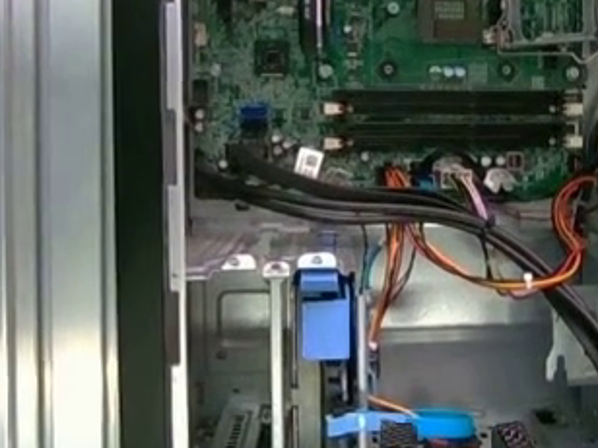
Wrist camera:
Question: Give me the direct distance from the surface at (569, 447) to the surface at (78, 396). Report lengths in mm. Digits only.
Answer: 308

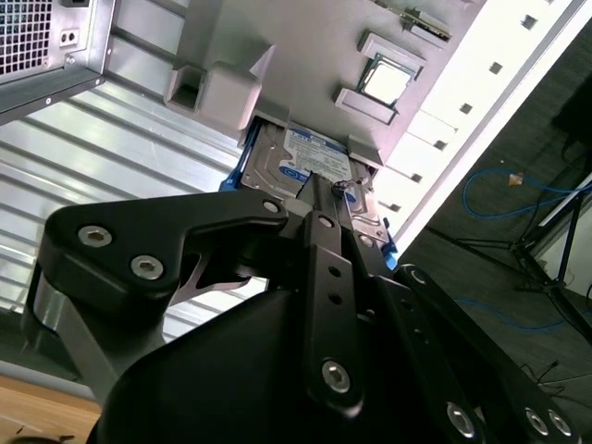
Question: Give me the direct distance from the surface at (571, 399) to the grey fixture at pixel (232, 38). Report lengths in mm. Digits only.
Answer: 2334

